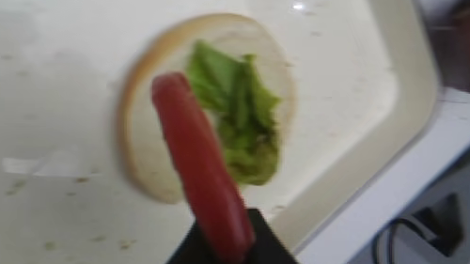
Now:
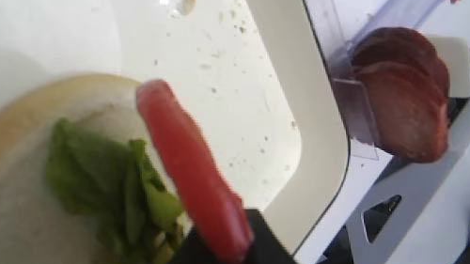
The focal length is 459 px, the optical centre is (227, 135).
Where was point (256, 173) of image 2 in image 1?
[350, 109]
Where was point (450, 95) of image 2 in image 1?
out of view
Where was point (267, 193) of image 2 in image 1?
[360, 127]
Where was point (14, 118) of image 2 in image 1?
[169, 37]
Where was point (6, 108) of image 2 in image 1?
[164, 32]
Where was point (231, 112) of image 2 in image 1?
[330, 53]
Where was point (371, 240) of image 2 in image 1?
out of view
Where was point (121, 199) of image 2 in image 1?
[235, 100]
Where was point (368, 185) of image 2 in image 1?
out of view
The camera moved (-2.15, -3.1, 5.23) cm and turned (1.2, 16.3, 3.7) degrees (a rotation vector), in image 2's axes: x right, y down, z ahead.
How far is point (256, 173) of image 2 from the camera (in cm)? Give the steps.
Match in image 1: (350, 109)
Lens distortion: small
With the camera's turn undone = (350, 109) rotated by (-1.2, -16.3, -3.7) degrees = (215, 116)
Parallax in y = 116 - 173 = -57 px
Pixels from centre = 116 - 135 = -19 px
Depth = (focal length * move down - pixels from centre * move ahead) / parallax = (459 * (-3.1) - (-19) * 5.23) / (-57) = (-1422.9 - (-99.37)) / (-57) = -1323.53 / (-57) = 23.2 cm
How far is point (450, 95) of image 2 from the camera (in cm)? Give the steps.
Match in image 1: out of view, so can't triangulate
Depth ≈ 24.6 cm
